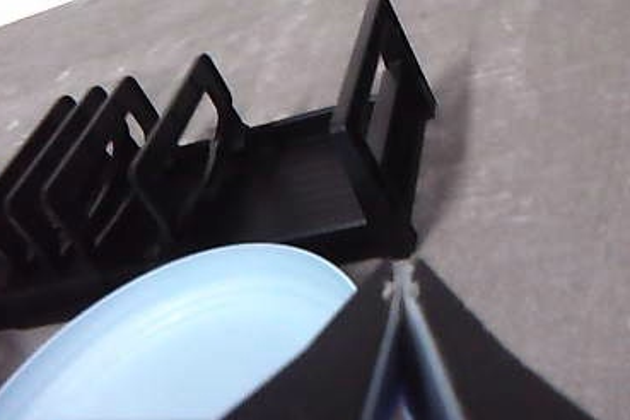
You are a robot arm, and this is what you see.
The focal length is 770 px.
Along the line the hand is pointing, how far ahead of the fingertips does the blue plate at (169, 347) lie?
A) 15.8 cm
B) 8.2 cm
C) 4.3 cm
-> A) 15.8 cm
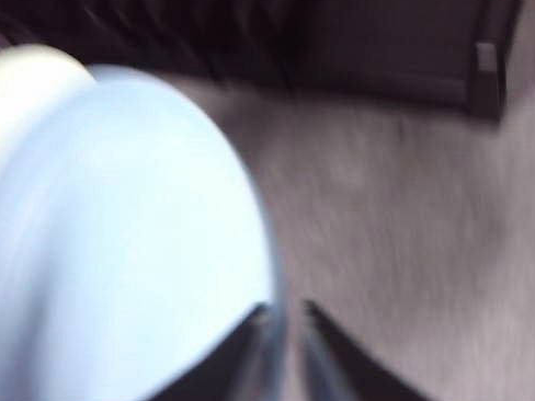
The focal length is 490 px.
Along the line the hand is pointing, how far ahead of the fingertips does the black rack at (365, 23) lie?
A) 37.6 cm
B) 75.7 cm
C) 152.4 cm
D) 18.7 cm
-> D) 18.7 cm
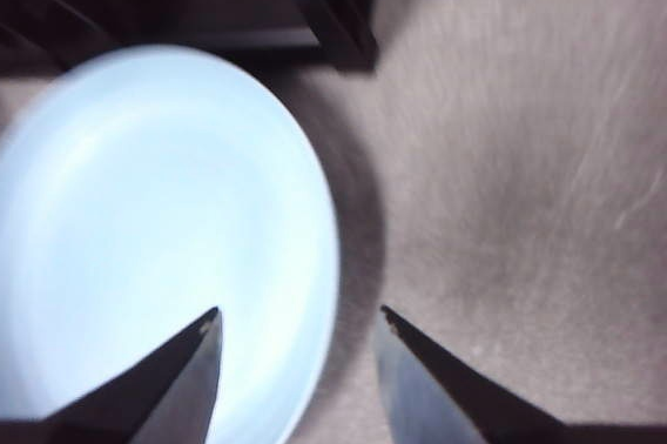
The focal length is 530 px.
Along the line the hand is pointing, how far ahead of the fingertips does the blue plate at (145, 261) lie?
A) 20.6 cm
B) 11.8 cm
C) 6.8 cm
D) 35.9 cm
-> B) 11.8 cm
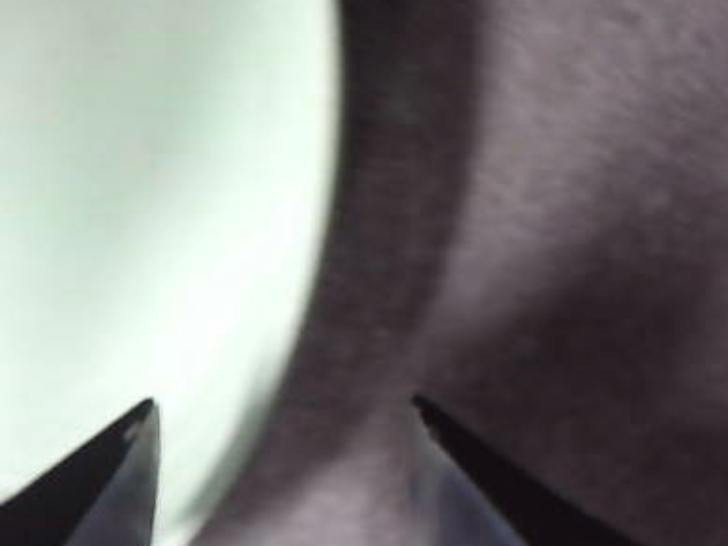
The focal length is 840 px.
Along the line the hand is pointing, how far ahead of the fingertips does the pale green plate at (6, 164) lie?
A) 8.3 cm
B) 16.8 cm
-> A) 8.3 cm
